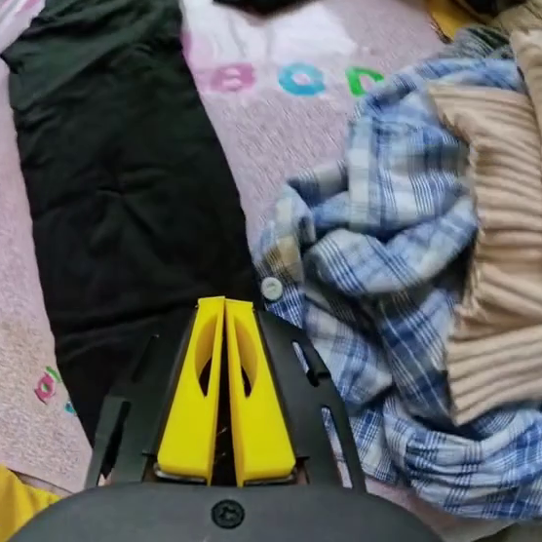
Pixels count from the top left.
Q1. Could you tell me how far apart the spot at pixel (231,265) and the spot at pixel (292,222) really are?
A1. 6.0 cm

Q2. Could you tell me how far apart the spot at pixel (362,99) and the spot at pixel (260,80) really are?
A2. 10.9 cm

Q3. Could you tell me how far apart the spot at pixel (377,326) and the spot at pixel (409,192) really are?
A3. 10.2 cm

Q4. Which is closer to the camera if you compare the spot at pixel (362,99) and the spot at pixel (292,222)?
A4. the spot at pixel (292,222)

Q5. What distance is the spot at pixel (260,80) from the camera at?
A5. 26.0 cm

Q6. Report the depth value at the spot at pixel (409,192).
A6. 19.4 cm

Q7. Which one is farther, camera-wise: the spot at pixel (63,159) or the spot at pixel (377,326)?
A7. the spot at pixel (63,159)

